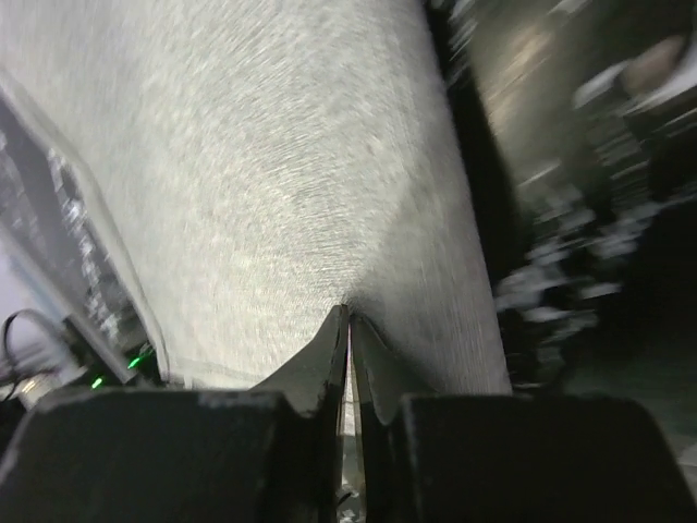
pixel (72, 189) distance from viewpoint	11.8 inches.
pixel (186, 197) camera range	7.6 inches.
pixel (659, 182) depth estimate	3.1 inches.
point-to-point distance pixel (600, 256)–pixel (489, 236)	1.0 inches.
